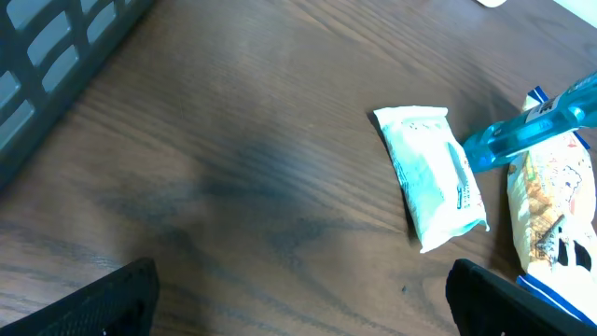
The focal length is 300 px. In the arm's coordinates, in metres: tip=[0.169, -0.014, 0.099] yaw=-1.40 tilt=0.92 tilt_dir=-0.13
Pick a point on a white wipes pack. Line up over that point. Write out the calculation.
White wipes pack: at (430, 161)
Going straight down, the gripper lands at: (235, 285)
Error right in the image ≈ 0.139 m
Error up in the image ≈ 0.095 m
Image right, in the arm's axes = (cos(yaw), sin(yaw)) = (cos(-1.40), sin(-1.40)) = (0.170, -0.985)
Image up, in the arm's axes = (-sin(yaw), cos(yaw)) = (0.985, 0.170)
Move = error right × image right + error up × image up = 0.139 × (0.170, -0.985) + 0.095 × (0.985, 0.170) = (0.117, -0.121) m
New position = tip + move = (0.169, -0.014) + (0.117, -0.121) = (0.286, -0.135) m
Length of the move = √(0.117² + (-0.121)²) = 0.168 m
Lined up before the move (within 0.02 m)? 0.168 ≥ 0.02, so no
